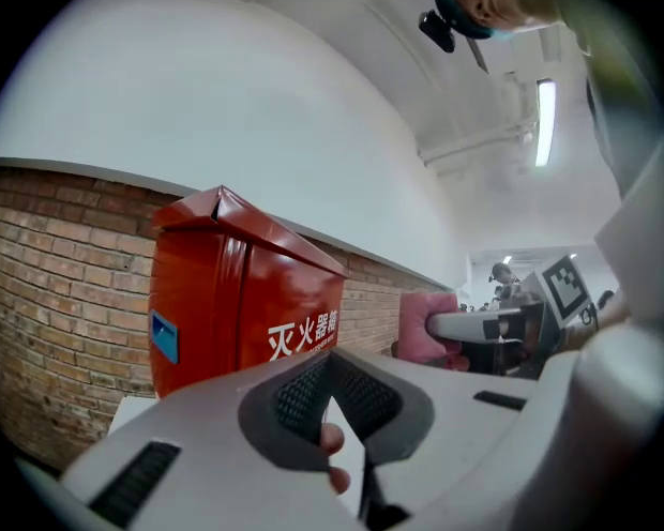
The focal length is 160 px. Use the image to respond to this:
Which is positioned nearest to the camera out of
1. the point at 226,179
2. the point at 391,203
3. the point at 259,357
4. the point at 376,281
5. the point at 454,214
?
the point at 259,357

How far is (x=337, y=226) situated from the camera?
2.179ft

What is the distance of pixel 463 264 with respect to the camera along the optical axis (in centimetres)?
273.5

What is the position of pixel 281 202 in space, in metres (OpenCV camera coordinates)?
(-0.167, -0.208, 0.501)

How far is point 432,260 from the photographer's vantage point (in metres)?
1.50

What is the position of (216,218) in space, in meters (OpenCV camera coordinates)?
(-0.070, -0.029, 0.084)

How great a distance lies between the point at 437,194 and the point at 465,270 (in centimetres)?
191.1

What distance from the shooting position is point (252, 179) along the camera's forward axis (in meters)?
0.43

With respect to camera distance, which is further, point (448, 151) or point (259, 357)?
point (448, 151)

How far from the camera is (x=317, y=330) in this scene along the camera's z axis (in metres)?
0.25

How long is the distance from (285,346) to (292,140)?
26.63 inches

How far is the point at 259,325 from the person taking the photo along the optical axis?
5.25 inches

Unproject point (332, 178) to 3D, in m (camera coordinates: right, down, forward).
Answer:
(0.004, -0.377, 0.650)

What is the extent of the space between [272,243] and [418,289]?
179.4 cm

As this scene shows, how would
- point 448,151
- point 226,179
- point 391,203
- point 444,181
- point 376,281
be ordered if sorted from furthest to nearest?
point 444,181
point 448,151
point 376,281
point 391,203
point 226,179

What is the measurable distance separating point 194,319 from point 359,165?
92.4 centimetres

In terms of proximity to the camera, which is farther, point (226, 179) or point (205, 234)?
point (226, 179)

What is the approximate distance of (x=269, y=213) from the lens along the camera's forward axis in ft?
1.57

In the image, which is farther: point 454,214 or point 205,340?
point 454,214

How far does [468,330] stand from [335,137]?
881 mm

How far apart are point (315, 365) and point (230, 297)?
0.08m

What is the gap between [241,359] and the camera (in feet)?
0.37

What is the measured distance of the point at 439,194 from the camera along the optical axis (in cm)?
190.9
